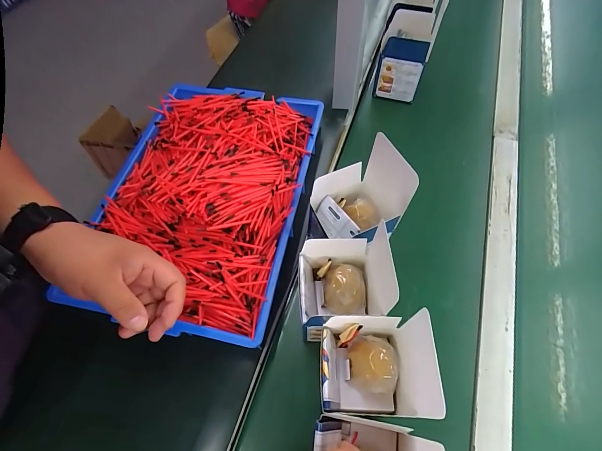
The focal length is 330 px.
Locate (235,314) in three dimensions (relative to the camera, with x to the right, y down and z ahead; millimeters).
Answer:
(-84, 114, 415)

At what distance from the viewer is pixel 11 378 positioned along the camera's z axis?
0.394 meters

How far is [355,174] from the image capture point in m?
0.422

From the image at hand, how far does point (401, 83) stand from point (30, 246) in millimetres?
617

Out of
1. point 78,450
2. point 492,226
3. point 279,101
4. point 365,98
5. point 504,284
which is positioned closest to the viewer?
point 78,450

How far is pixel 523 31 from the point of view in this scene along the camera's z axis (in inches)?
29.31

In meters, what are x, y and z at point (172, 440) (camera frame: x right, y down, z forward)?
(-0.156, 0.261, 0.396)

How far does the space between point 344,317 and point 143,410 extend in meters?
0.291

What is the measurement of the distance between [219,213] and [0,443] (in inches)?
14.25

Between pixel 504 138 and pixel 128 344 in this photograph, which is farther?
pixel 504 138

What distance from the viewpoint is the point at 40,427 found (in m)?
0.384

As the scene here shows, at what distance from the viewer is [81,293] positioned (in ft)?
0.946

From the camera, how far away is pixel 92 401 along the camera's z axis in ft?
1.334

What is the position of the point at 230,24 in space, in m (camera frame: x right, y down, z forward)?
(-0.251, -0.716, 1.165)

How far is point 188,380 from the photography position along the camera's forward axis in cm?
42.2

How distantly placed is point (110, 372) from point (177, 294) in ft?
0.629

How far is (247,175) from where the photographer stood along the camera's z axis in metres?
0.453

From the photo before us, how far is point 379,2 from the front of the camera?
0.828m

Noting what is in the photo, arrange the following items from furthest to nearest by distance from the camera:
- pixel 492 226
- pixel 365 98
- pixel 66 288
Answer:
pixel 365 98 > pixel 492 226 > pixel 66 288

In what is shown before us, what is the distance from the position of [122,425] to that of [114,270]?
9.27 inches

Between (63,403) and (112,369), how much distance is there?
61 mm

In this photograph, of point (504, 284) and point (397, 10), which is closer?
point (504, 284)
